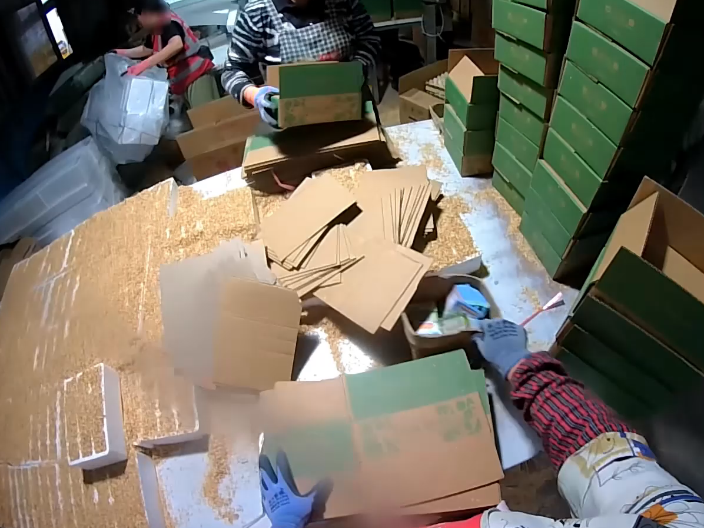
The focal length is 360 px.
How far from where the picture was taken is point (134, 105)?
1541 millimetres

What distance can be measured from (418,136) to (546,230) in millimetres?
641

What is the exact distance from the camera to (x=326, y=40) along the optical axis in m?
1.04

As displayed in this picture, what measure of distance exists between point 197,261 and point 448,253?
60.8 cm

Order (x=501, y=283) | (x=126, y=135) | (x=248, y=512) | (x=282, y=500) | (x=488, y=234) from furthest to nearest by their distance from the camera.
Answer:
1. (x=126, y=135)
2. (x=488, y=234)
3. (x=501, y=283)
4. (x=248, y=512)
5. (x=282, y=500)

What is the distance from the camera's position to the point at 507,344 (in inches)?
22.87

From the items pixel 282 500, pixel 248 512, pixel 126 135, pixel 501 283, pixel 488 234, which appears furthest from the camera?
pixel 126 135

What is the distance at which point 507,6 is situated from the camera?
1.898 ft

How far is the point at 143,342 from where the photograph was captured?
0.81 metres

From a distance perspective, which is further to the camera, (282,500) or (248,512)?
(248,512)

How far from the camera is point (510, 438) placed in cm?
63.6

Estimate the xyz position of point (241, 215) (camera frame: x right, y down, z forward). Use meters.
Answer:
(-0.328, -0.143, 1.025)

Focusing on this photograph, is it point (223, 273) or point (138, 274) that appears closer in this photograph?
point (223, 273)

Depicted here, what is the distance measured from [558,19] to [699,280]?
53.6 cm

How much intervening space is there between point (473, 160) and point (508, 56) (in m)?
0.40

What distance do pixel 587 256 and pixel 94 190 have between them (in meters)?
2.68

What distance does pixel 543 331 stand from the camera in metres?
0.77

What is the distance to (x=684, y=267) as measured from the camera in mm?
406

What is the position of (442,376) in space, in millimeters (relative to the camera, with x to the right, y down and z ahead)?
(422, 534, 1618)

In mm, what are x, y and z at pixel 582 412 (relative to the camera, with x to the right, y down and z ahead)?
(291, 192, 365)

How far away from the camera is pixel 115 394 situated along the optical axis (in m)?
0.74

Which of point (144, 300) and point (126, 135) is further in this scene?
point (126, 135)

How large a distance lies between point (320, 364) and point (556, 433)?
54.5cm
